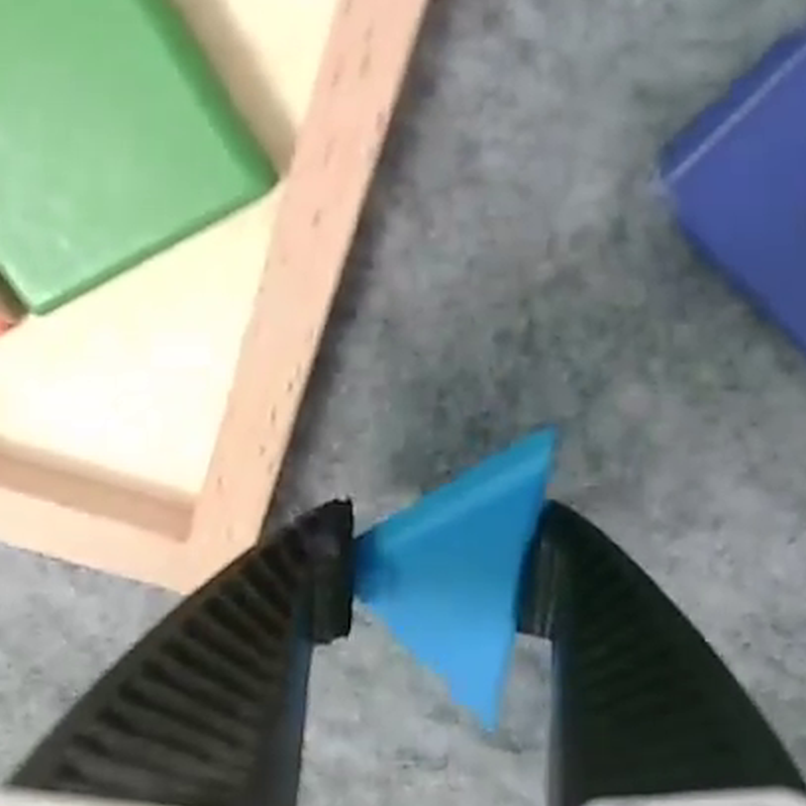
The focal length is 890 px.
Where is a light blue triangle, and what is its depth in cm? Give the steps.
Position in the image: (456, 589)
Opposite edges: (359, 546), (522, 579)
Size in the image = √((522 − 359)² + (579 − 546)²) = 166 px
True size ≈ 2.2 cm
Depth = focal length × true size / size in the image = 890 × 2.2 / 166 = 11.8 cm
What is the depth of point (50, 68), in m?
0.103
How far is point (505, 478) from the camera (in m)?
0.114
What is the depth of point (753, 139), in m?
0.106
